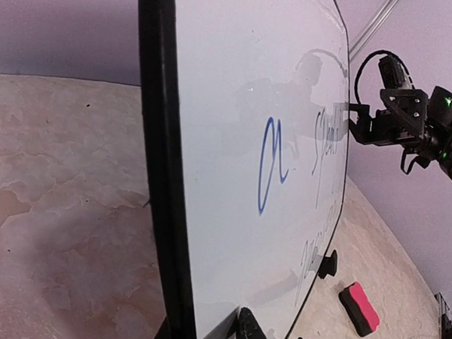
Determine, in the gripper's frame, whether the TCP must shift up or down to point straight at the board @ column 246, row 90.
Up
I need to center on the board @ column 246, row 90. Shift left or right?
Right
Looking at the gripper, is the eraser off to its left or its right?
Right
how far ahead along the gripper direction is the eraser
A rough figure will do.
Approximately 4 inches
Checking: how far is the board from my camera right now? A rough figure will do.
Approximately 3 inches
